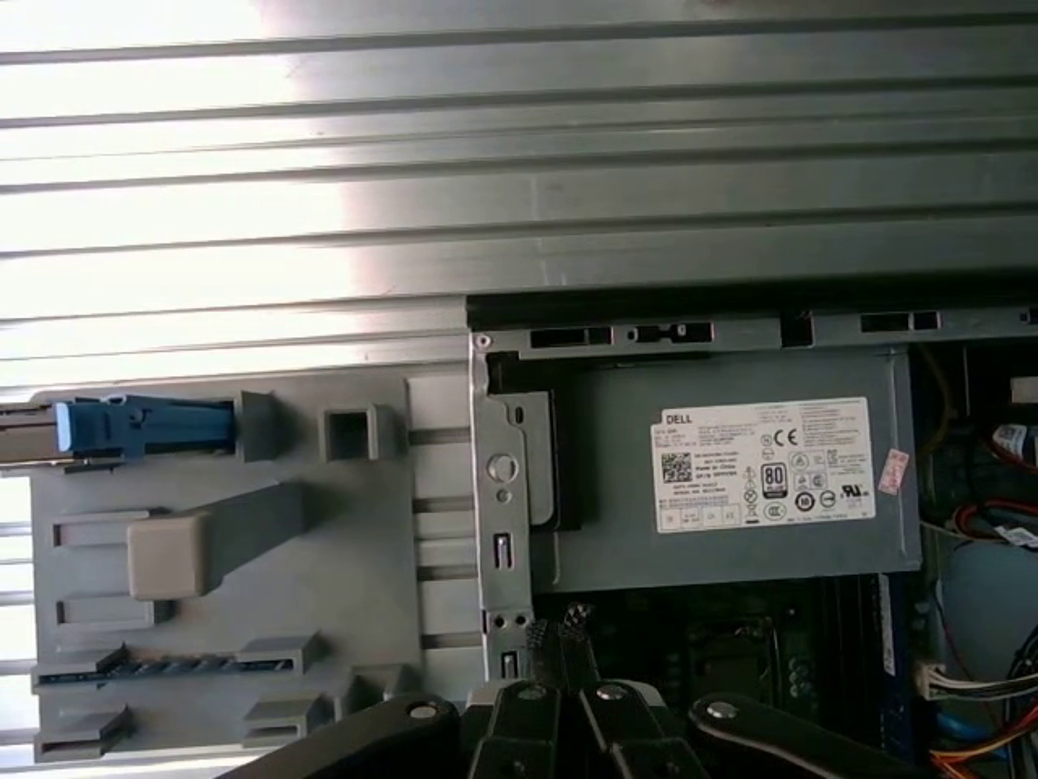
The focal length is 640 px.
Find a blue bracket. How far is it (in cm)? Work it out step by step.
Position in the image: (117, 426)
Opposite edges: (144, 396), (144, 455)
Size in pixels = 455 - 396 = 59 px
Actual size ≈ 2.3 cm
Distance = focal length * actual size / size in pixels = 640 * 2.3 / 59 = 24.9 cm
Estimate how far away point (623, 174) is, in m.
0.38
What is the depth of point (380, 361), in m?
0.38
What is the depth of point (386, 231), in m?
0.38
